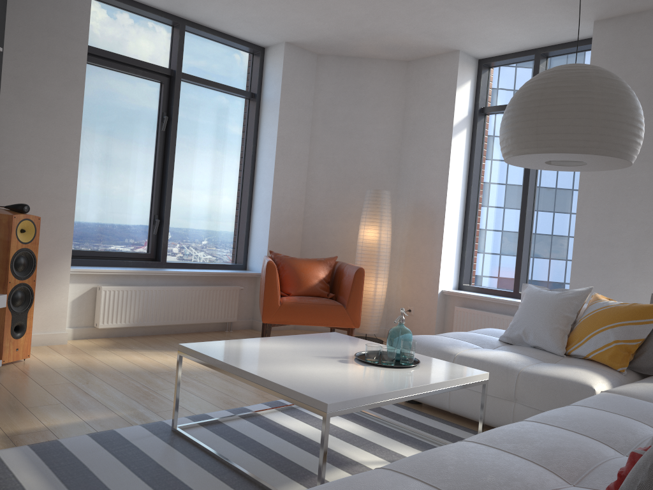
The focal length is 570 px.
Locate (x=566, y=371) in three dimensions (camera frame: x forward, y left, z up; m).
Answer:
(3.00, -1.27, -0.67)

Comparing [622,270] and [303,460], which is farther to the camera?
[622,270]

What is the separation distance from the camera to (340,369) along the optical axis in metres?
2.57

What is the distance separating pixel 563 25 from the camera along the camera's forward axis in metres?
4.82

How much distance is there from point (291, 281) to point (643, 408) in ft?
10.7

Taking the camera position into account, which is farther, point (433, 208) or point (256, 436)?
point (433, 208)

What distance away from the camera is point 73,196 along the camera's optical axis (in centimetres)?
450

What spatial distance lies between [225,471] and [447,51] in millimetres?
4701

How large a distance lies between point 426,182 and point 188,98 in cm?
255

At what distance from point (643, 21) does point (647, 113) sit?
2.40 ft

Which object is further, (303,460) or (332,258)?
(332,258)

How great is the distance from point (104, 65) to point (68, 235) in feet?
5.25

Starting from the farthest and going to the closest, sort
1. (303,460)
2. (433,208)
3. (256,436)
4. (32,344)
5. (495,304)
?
(433,208), (495,304), (32,344), (256,436), (303,460)

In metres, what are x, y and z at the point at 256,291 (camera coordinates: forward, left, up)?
(5.96, 0.74, -0.49)

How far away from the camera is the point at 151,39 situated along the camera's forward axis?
5337 mm

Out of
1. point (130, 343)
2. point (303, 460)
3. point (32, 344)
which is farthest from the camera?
point (130, 343)

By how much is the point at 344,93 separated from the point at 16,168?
3.33 metres

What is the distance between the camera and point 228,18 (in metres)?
5.31

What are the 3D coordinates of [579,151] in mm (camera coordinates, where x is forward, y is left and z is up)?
(2294, -1026, 379)

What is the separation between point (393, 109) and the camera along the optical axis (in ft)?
20.1

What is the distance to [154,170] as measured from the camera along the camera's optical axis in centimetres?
545

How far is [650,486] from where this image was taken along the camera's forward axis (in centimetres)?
97

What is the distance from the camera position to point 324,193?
20.2ft
